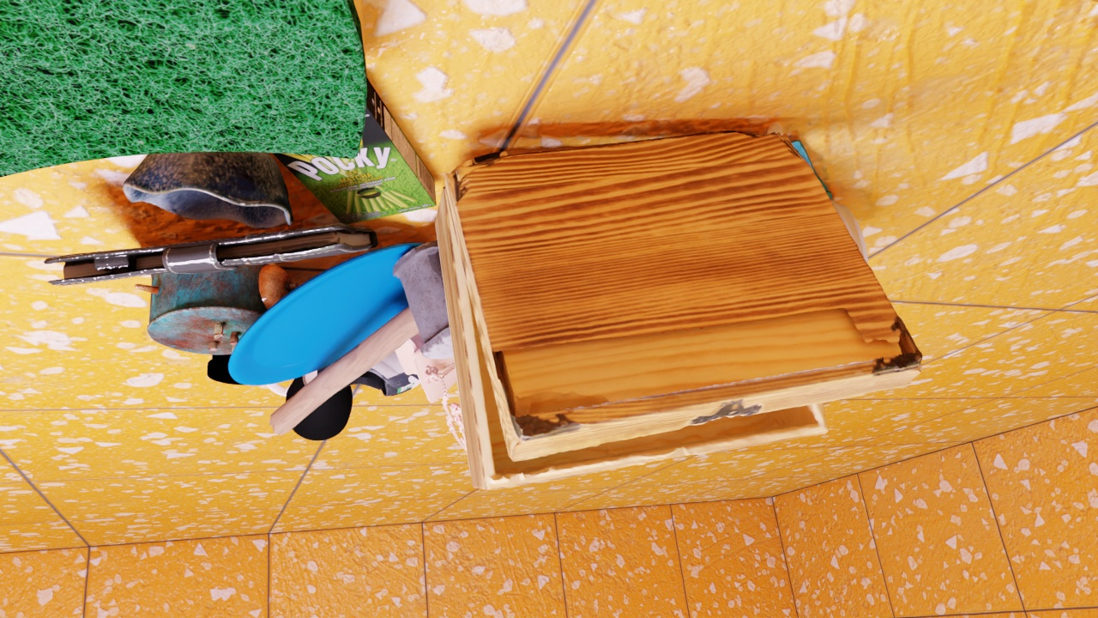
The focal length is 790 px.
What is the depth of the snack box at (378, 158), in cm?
57.6
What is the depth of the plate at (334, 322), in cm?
75.5
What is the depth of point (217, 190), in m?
0.514
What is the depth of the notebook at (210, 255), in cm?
62.3
